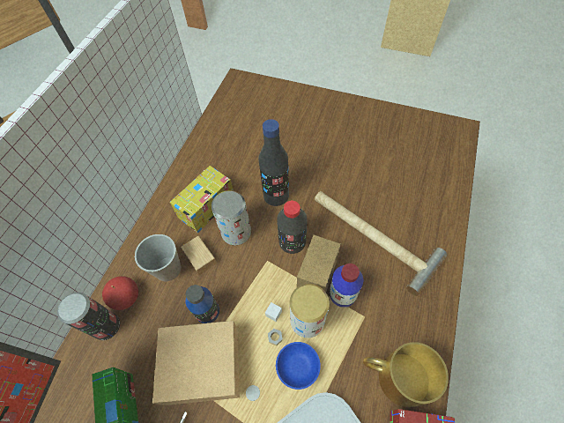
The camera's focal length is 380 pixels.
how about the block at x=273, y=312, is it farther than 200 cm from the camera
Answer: no
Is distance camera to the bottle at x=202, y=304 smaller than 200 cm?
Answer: yes
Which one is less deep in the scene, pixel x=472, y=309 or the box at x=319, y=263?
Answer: the box at x=319, y=263
